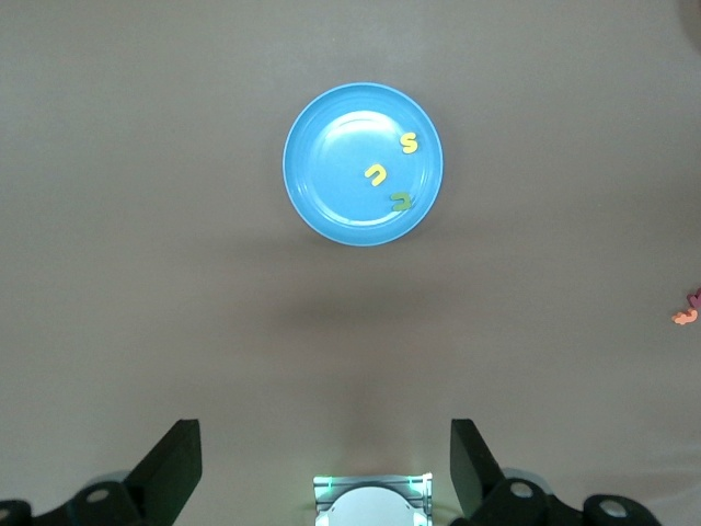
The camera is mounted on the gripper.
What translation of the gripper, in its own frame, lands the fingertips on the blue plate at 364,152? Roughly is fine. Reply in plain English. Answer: In the end effector's own frame, reaching the blue plate at 364,152 takes a move of 1 inch to the right, 7 inches up and 15 inches forward.
